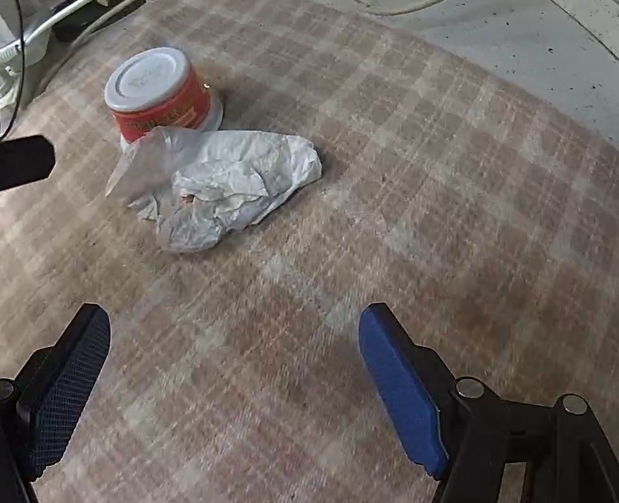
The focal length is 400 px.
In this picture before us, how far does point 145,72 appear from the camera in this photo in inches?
7.85

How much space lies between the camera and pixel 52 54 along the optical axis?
0.292m

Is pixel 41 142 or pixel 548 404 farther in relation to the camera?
pixel 548 404

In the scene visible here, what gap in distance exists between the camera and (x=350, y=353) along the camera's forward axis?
6.65 inches

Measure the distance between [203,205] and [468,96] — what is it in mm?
172

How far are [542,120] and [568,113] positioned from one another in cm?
4.3

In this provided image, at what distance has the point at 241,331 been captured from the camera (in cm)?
17.7

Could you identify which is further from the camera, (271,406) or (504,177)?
(504,177)

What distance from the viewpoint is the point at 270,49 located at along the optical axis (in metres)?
0.258

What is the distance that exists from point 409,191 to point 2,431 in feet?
0.634

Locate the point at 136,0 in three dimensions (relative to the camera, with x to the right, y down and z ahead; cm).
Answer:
(-16.5, -24.9, 31.1)

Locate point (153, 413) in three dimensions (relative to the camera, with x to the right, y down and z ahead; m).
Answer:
(-0.067, 0.076, 0.161)

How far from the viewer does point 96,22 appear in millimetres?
304

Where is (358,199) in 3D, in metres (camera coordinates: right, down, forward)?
(0.025, -0.026, 0.201)

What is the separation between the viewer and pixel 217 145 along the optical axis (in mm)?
208

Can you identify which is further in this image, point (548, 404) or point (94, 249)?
point (94, 249)

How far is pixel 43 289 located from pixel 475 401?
8.65 inches

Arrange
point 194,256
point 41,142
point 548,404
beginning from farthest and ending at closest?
point 194,256 → point 548,404 → point 41,142

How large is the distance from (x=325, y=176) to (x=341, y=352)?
0.092 metres

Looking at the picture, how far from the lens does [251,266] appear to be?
0.624ft

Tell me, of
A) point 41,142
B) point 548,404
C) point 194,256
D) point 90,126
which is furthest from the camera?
point 90,126

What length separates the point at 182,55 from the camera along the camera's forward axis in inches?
7.90

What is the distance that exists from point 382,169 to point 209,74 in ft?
0.467
